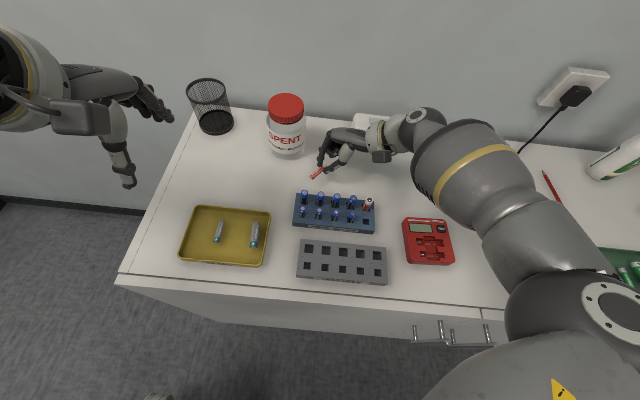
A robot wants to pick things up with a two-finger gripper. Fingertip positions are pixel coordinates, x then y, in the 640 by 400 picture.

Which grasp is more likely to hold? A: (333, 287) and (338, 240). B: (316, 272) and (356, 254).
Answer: A

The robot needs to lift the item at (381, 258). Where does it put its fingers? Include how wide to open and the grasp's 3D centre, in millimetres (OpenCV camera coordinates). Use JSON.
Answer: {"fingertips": [[340, 288], [342, 241]], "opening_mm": 90, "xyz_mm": [41, 119, 482]}

